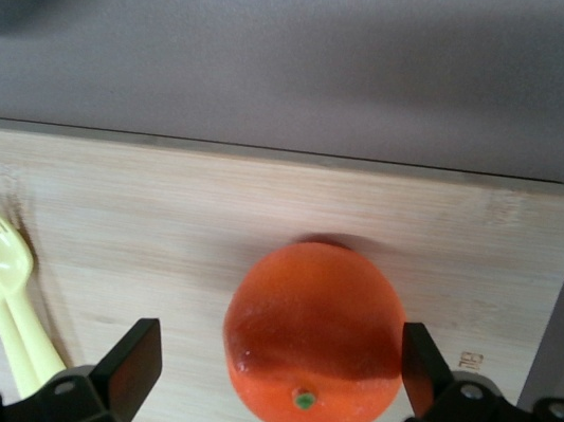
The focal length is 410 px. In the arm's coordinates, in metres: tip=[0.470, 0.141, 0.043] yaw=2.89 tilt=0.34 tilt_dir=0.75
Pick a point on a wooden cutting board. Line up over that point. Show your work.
Wooden cutting board: at (285, 218)
Spot straight below the gripper: (282, 344)
Error right in the image ~ -0.006 m
Error up in the image ~ 0.039 m
Image right, in the arm's axes = (cos(yaw), sin(yaw)) = (cos(2.89), sin(2.89)) = (-0.969, 0.249)
Image up, in the arm's axes = (-sin(yaw), cos(yaw)) = (-0.249, -0.969)
Move = error right * image right + error up * image up = -0.006 * (-0.969, 0.249) + 0.039 * (-0.249, -0.969) = (-0.004, -0.039) m
New position = tip + move = (0.470, 0.141) + (-0.004, -0.039) = (0.466, 0.102) m
Length of the move = sqrt((-0.004)**2 + (-0.039)**2) = 0.039 m
Lined up before the move (within 0.02 m)? 0.039 >= 0.02, so no
